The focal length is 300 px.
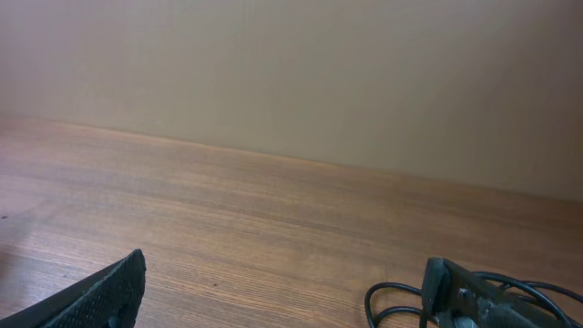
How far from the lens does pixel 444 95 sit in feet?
1.79

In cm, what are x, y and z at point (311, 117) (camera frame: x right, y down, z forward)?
(4.8, -9.4, 60.4)

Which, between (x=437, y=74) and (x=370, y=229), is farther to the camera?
(x=437, y=74)

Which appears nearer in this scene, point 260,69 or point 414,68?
point 414,68

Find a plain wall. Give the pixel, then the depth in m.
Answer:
(291, 73), 0.577 m

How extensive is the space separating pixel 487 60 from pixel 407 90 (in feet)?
0.45

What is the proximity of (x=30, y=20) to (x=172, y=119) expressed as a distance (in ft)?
1.17

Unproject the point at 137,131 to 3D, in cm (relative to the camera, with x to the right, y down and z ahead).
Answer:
(-35.6, -7.4, 69.0)

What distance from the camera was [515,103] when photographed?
53.0 cm

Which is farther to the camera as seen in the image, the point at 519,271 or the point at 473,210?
the point at 473,210

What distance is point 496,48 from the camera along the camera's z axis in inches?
19.77

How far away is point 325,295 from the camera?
318mm

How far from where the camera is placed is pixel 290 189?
0.52m

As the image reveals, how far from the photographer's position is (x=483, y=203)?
53.2 cm

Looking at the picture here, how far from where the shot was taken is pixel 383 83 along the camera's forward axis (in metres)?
0.56

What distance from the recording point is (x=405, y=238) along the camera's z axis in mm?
420

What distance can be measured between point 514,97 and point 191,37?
614 mm

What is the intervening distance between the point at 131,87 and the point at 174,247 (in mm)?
443
